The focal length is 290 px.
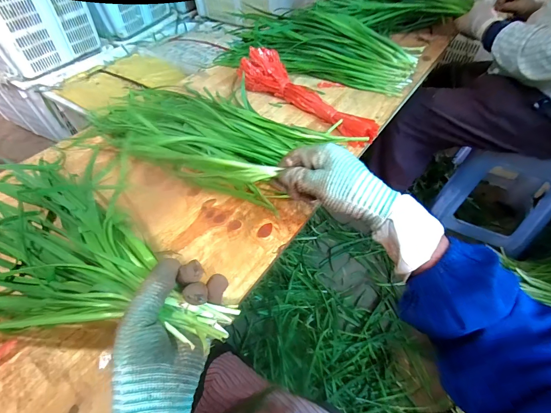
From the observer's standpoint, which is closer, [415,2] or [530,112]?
[530,112]

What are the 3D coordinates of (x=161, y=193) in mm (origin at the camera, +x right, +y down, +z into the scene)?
(-175, -19, 449)

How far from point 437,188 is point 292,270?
2.197 feet

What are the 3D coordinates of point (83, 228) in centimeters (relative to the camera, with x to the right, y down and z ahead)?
(-21.1, 2.5, 32.0)

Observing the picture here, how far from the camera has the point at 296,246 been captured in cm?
110.7

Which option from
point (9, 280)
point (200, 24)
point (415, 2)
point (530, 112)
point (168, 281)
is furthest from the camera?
point (200, 24)

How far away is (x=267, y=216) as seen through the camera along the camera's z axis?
417 mm

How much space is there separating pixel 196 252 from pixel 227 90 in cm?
42.8

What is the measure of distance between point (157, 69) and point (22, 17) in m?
0.505

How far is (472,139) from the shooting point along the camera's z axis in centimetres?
84.8

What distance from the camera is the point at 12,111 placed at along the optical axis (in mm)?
1530

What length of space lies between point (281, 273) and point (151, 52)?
1.212m

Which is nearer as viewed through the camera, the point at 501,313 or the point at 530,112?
the point at 501,313

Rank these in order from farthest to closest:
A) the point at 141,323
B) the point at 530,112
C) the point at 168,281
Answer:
the point at 530,112
the point at 168,281
the point at 141,323

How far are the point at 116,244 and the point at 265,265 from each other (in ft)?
0.551

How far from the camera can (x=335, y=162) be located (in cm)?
30.0

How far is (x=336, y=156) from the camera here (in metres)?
0.303

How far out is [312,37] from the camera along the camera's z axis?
697 mm

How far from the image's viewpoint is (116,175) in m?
0.468

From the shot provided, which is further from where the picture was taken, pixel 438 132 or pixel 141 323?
pixel 438 132

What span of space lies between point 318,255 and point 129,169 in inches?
31.06

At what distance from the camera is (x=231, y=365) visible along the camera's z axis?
0.502 metres

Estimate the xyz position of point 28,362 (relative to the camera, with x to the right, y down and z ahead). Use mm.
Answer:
(-251, 158, 291)
